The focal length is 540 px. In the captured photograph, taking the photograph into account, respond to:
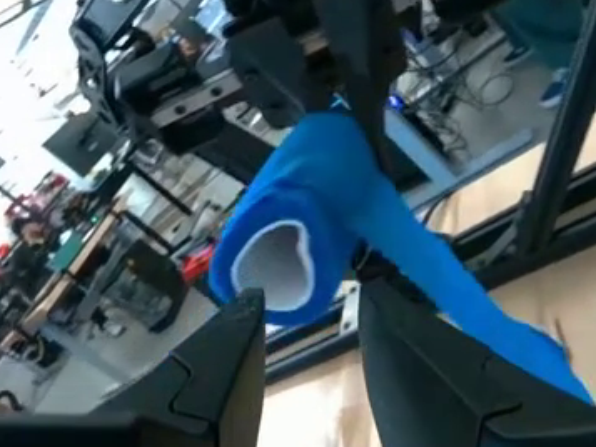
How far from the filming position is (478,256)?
20.76 inches

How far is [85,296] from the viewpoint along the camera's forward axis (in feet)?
11.894

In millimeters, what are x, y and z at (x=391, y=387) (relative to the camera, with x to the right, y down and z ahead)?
(15, 27, 92)

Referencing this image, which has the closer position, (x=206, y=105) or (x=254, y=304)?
(x=254, y=304)

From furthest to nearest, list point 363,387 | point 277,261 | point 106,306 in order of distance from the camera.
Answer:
1. point 106,306
2. point 363,387
3. point 277,261

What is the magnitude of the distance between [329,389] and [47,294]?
10.823 ft

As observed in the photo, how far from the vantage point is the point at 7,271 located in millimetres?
3539

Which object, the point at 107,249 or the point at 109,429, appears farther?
the point at 107,249

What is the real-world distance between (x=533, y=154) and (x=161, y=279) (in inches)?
133.09

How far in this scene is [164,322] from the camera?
12.179 ft

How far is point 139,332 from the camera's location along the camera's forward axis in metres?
3.892

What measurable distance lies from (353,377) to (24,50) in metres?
4.701

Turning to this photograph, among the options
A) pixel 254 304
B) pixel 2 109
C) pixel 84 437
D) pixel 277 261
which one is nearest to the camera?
pixel 84 437

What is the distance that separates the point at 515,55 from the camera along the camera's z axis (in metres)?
2.581

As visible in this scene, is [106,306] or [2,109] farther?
[2,109]

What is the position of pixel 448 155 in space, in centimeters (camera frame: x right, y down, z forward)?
(65.8, -29.9, 242.0)

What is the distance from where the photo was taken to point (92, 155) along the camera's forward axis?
4105 millimetres

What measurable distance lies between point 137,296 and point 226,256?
375.8 cm

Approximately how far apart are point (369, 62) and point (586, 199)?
0.344m

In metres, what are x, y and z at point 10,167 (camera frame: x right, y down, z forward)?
(-2.321, -0.452, 4.209)

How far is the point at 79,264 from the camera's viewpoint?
11.547 ft

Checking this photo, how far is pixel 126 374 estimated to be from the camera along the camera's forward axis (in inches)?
140.75

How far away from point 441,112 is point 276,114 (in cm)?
263.3
